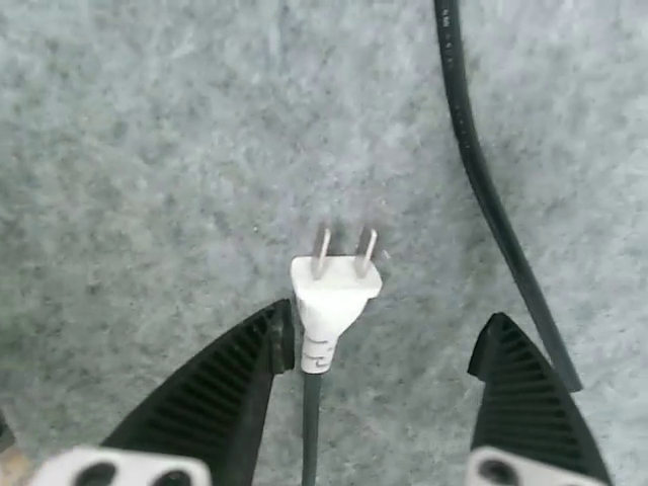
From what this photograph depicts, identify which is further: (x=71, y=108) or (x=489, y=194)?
(x=489, y=194)

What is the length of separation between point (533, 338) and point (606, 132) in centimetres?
7.1

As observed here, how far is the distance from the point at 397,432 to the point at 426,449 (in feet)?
0.053

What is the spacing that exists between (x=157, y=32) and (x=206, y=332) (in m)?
0.082

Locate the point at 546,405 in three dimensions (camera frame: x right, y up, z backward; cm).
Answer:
(4.2, -3.2, -9.1)

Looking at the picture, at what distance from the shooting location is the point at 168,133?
0.112 meters

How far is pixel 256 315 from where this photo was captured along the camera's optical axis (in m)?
0.117

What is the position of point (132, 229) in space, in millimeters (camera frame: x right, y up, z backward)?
(-54, 4, -122)

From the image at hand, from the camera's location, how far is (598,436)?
18.8 cm

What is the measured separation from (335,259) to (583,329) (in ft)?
0.309

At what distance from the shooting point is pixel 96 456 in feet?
0.233

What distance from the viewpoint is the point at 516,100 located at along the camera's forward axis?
4.78 inches

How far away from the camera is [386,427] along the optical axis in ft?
0.551

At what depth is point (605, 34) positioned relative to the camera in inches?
4.58

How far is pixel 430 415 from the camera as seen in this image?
6.64 inches

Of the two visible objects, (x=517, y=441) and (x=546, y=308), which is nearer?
(x=517, y=441)

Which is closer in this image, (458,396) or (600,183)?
(600,183)
